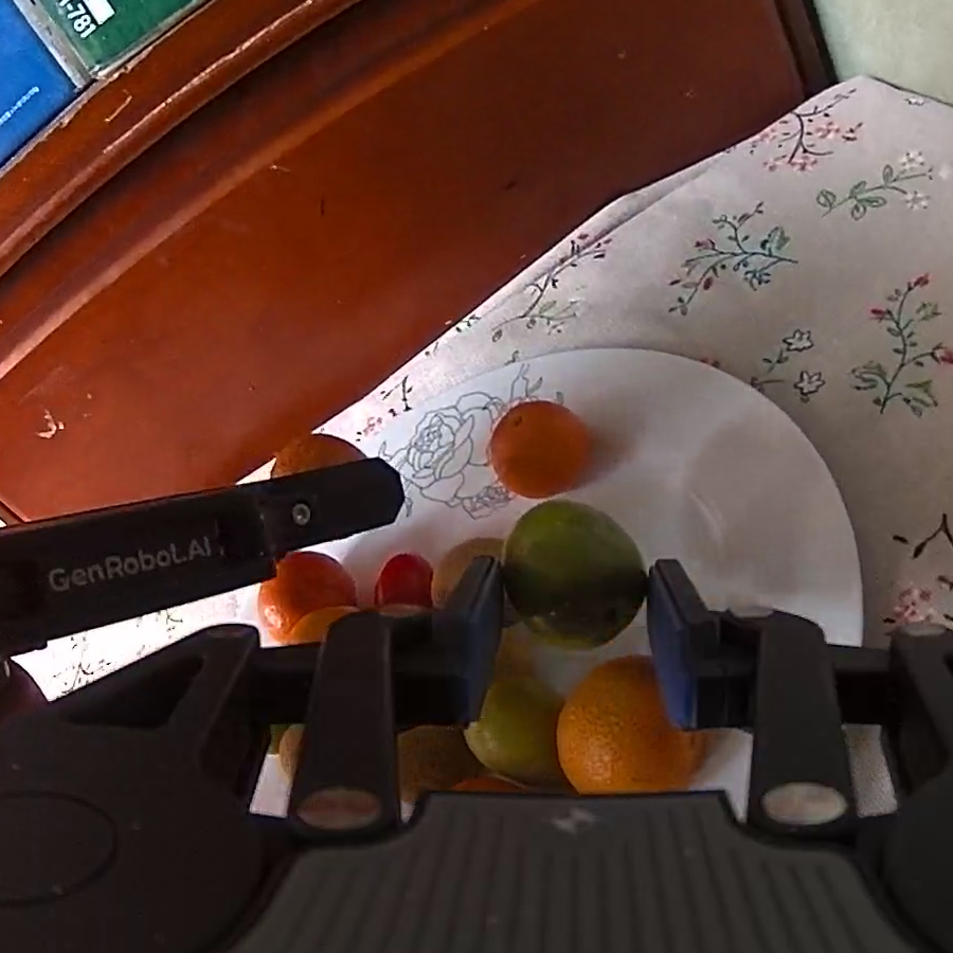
Prompt: The white plate is how far from the camera (inches)? Roughly is fine.
Response: Roughly 9 in from the viewpoint.

Prompt: gripper aperture needed for the green fruit seen at 572,565 (inches)? Roughly is fine.
Response: Approximately 1 in.

Prompt: Compare the red cherry tomato with the green fruit seen at 572,565: which one is closer to the camera?
Response: The green fruit is closest.

